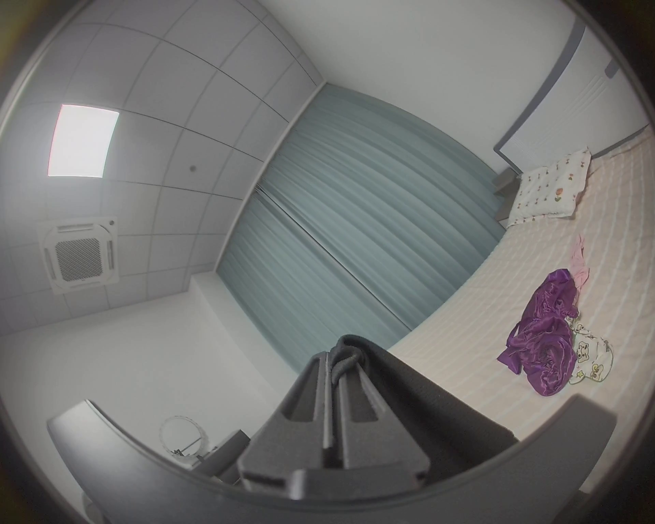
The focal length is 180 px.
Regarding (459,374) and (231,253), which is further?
(231,253)

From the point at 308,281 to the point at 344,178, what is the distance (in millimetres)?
1197

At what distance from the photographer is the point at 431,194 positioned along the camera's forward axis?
142.3 cm

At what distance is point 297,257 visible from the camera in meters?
2.060

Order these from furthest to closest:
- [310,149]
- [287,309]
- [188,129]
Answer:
[287,309], [310,149], [188,129]

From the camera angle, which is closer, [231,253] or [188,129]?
[188,129]

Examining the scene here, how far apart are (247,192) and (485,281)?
273.5 centimetres

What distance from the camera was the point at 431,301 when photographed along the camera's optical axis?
1511 millimetres

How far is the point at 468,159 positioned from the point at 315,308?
2244 millimetres

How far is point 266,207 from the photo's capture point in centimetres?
219.6

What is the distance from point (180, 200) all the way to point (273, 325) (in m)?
1.971

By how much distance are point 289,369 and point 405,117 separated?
3.403 m

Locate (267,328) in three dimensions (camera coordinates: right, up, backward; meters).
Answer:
(-0.853, -0.952, -2.402)

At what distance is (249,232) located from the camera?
93.08 inches

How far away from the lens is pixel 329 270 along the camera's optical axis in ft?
6.286

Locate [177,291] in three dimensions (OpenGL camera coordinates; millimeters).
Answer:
(-2473, -478, -2363)

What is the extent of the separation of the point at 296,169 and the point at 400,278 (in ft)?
5.587

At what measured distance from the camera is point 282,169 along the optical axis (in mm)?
2038

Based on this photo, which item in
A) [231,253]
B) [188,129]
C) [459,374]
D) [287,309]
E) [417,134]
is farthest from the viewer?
[231,253]

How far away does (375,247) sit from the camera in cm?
168.7

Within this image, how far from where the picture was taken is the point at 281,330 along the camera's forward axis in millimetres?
2298

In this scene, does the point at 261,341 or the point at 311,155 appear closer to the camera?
the point at 311,155

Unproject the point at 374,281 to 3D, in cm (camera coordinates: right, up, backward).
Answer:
(47.0, -19.1, -172.7)
